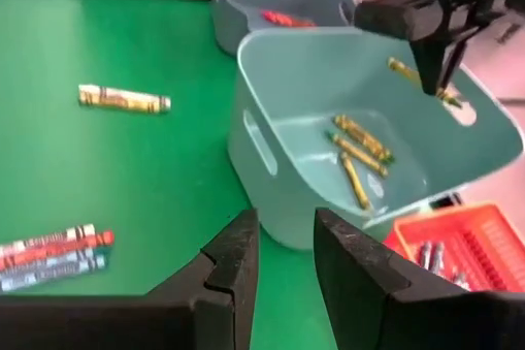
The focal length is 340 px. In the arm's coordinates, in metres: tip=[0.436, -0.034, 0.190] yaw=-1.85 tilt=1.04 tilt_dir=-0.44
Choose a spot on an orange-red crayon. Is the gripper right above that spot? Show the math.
Orange-red crayon: at (101, 240)
Where the gripper would land: (211, 341)
Gap right in the image ≈ -0.096 m
Gap up in the image ≈ 0.068 m
Image right, in the arm's axes = (cos(yaw), sin(yaw)) = (cos(-1.85), sin(-1.85)) = (-0.276, -0.961)
Image up, in the arm's axes = (-sin(yaw), cos(yaw)) = (0.961, -0.276)
Move = gap right * image right + gap up * image up = -0.096 * (-0.276, -0.961) + 0.068 * (0.961, -0.276) = (0.092, 0.073) m
Goal = tip + move = (0.436, -0.034) + (0.092, 0.073) = (0.528, 0.039) m
Distance to move = sqrt(0.092^2 + 0.073^2) = 0.117 m
Lined up (within 0.02 m)? 0.117 >= 0.02, so no
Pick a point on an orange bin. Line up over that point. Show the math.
Orange bin: at (486, 253)
Where the gripper would land: (211, 341)
Gap right in the image ≈ 0.292 m
Gap up in the image ≈ 0.098 m
Image right, in the arm's axes = (cos(yaw), sin(yaw)) = (cos(-1.85), sin(-1.85)) = (-0.276, -0.961)
Image up, in the arm's axes = (-sin(yaw), cos(yaw)) = (0.961, -0.276)
Move = gap right * image right + gap up * image up = 0.292 * (-0.276, -0.961) + 0.098 * (0.961, -0.276) = (0.014, -0.308) m
Goal = tip + move = (0.436, -0.034) + (0.014, -0.308) = (0.450, -0.342) m
Distance to move = sqrt(0.014^2 + (-0.308)^2) = 0.308 m
Already lined up (within 0.02 m)? 0.308 >= 0.02, so no
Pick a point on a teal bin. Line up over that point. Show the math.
Teal bin: at (317, 75)
Where the gripper would land: (211, 341)
Gap right in the image ≈ 0.085 m
Gap up in the image ≈ 0.259 m
Image right, in the arm's axes = (cos(yaw), sin(yaw)) = (cos(-1.85), sin(-1.85)) = (-0.276, -0.961)
Image up, in the arm's axes = (-sin(yaw), cos(yaw)) = (0.961, -0.276)
Move = gap right * image right + gap up * image up = 0.085 * (-0.276, -0.961) + 0.259 * (0.961, -0.276) = (0.225, -0.153) m
Goal = tip + move = (0.436, -0.034) + (0.225, -0.153) = (0.661, -0.187) m
Distance to move = sqrt(0.225^2 + (-0.153)^2) = 0.272 m
Already lined up (within 0.02 m)? 0.272 >= 0.02, so no
